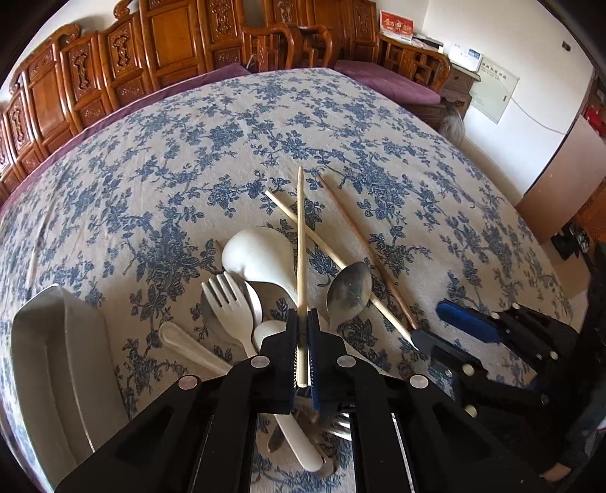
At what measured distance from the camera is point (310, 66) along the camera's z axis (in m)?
0.627

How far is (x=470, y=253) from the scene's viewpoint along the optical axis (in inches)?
7.99

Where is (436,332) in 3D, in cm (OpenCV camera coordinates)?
(11.0, 6.1, 16.2)

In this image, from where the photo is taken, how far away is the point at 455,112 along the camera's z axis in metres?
1.096

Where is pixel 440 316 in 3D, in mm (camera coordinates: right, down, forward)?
(110, 46, 158)

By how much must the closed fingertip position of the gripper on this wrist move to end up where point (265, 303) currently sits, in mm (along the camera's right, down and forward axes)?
(-27, -2, 37)

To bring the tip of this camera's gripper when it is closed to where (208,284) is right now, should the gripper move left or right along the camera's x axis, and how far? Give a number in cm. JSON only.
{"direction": "left", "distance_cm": 6.4}

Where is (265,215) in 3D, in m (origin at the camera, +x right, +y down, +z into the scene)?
(-0.034, -0.038, 0.208)

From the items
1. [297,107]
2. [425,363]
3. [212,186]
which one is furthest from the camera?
[297,107]

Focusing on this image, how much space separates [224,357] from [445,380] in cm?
17.1

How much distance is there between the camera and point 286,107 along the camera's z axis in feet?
1.067

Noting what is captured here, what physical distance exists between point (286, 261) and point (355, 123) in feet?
0.899

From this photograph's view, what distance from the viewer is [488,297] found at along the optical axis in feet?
0.587

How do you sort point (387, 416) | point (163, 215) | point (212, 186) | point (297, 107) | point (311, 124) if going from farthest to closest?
point (297, 107), point (311, 124), point (212, 186), point (163, 215), point (387, 416)

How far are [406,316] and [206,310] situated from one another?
15.5 centimetres

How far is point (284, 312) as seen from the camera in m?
0.166

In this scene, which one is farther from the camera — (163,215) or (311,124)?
(311,124)

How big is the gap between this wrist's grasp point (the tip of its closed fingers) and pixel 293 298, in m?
0.030

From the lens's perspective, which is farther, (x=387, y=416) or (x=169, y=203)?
(x=169, y=203)

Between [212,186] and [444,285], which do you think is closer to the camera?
[444,285]

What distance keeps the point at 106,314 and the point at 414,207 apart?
324 mm

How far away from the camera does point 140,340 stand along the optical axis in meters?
0.144

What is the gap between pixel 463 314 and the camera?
0.138 meters

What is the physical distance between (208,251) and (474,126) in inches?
72.92

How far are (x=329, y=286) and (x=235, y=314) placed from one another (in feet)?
0.244

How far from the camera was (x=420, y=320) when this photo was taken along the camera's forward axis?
0.546ft

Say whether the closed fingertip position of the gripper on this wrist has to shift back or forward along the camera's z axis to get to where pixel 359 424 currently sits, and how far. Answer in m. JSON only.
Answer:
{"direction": "back", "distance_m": 0.079}
